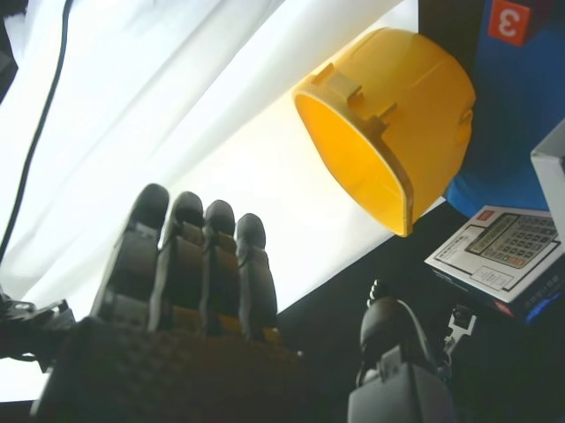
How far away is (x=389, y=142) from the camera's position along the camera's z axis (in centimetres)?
25.2

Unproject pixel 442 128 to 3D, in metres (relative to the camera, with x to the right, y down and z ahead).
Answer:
(0.142, -0.104, 0.278)

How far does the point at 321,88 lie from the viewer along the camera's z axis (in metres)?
0.27

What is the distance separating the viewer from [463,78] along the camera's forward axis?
0.28m

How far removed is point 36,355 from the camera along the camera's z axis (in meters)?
0.20

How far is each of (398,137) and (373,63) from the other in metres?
0.07

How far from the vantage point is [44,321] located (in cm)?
20.1

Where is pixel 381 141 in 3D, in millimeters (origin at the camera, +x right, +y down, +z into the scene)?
(75, -81, 250)

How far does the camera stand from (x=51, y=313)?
0.668 feet

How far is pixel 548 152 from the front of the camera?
0.16 m

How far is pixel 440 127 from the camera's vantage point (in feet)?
0.91

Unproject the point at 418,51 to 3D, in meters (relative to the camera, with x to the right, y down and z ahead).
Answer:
(0.117, -0.171, 0.268)

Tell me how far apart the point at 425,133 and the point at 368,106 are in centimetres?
6.2

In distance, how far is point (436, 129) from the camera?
0.27 m
